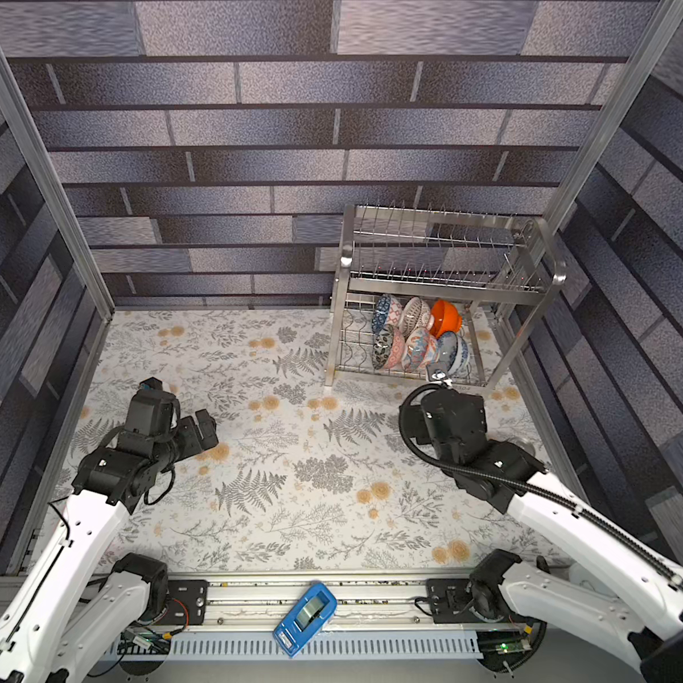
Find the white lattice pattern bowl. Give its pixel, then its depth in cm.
(411, 313), 115.8 cm
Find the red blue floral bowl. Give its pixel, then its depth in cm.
(419, 352), 107.9 cm
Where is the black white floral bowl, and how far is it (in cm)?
(381, 341), 109.4 cm
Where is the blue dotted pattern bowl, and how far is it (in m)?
(383, 306), 1.161 m
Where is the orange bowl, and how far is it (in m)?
(445, 317), 1.062 m
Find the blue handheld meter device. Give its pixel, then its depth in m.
(314, 607), 0.702 m
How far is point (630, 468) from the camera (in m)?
0.808
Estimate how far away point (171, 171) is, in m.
0.952
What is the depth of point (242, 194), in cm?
99.9
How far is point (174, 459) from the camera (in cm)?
65.9
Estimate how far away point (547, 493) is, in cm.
50.6
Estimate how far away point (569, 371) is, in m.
0.985
